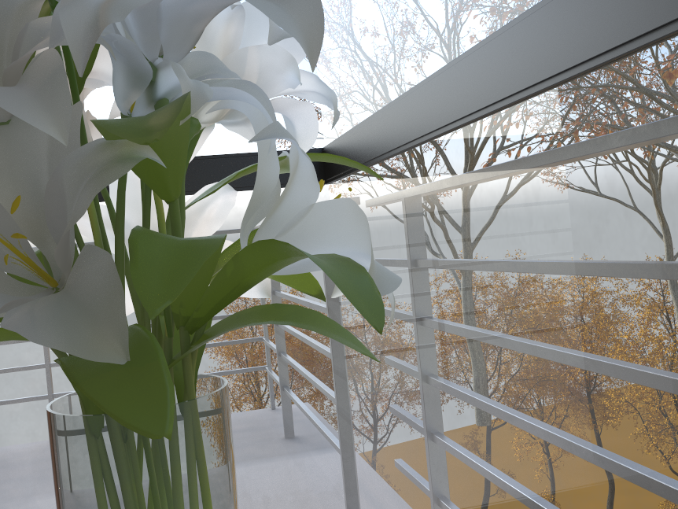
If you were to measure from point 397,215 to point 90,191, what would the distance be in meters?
2.88

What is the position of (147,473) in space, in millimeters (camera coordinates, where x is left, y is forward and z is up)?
(135, 489, -154)

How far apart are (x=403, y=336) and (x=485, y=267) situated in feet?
5.51

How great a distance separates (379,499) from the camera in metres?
5.30

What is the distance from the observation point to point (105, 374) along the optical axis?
15.1 inches

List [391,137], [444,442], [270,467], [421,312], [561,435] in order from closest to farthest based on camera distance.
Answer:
[391,137] < [561,435] < [444,442] < [421,312] < [270,467]

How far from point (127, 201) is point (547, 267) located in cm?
430

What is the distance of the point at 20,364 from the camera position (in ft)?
11.5

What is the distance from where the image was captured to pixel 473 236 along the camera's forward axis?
9.33ft

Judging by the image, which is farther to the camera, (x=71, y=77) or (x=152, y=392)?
(x=71, y=77)

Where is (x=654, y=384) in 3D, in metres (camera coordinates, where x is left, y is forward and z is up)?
(-1.82, 4.12, -0.75)

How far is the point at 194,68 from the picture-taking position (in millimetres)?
525

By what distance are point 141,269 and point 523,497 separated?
4370mm

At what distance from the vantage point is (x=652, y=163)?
91.8 ft

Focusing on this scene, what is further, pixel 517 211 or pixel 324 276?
pixel 324 276

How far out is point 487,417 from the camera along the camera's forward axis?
20096mm

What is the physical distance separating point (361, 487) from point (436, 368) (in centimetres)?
117

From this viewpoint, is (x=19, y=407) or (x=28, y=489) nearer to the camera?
(x=19, y=407)

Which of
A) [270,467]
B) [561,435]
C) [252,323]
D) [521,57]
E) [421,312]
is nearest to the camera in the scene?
[252,323]

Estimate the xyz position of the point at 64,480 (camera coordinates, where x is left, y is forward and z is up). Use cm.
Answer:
(20, 50, -16)

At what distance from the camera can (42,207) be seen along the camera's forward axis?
0.46m

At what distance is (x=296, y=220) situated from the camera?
0.51m

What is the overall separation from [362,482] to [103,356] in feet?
17.6
